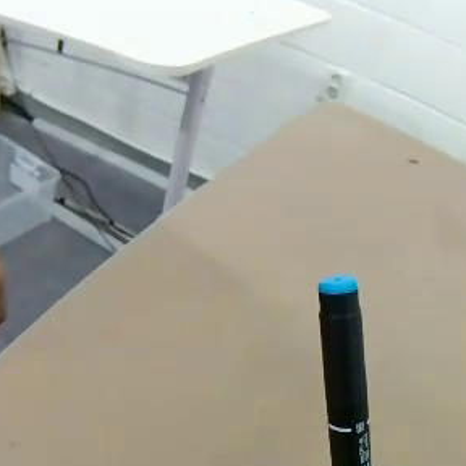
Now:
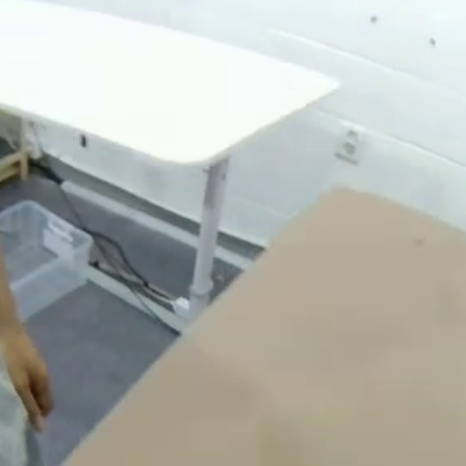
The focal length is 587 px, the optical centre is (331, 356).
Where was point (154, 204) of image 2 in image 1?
[126, 144]
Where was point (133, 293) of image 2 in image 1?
[98, 231]
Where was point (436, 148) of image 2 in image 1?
[421, 96]
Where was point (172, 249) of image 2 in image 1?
[140, 189]
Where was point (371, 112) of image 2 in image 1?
[356, 56]
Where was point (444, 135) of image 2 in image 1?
[430, 83]
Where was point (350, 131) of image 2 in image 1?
[334, 75]
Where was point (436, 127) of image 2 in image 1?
[422, 74]
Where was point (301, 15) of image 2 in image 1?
out of view
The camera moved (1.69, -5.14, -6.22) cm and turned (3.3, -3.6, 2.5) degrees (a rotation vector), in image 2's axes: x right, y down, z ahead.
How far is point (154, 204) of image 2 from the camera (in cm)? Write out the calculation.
Match in image 1: (126, 144)
Lens distortion: too large to triangulate
Depth ≈ 213.3 cm
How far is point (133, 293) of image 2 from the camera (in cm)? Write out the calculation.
Match in image 1: (98, 231)
Lens distortion: too large to triangulate
Depth ≈ 181.5 cm
